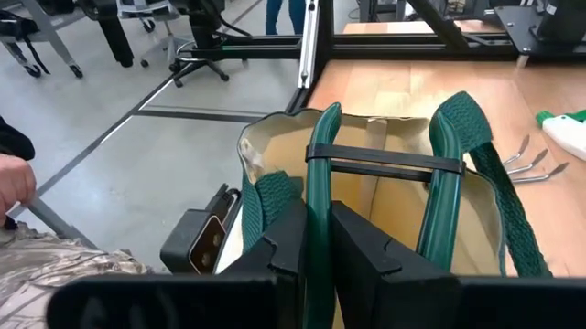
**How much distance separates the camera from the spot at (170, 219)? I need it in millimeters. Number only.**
1396

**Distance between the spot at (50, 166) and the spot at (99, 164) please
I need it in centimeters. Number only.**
34.1

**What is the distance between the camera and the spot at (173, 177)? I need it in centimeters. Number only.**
161.4

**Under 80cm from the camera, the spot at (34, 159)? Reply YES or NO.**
NO.

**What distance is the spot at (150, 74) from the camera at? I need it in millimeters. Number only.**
2687

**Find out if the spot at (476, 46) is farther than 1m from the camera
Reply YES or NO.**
NO.

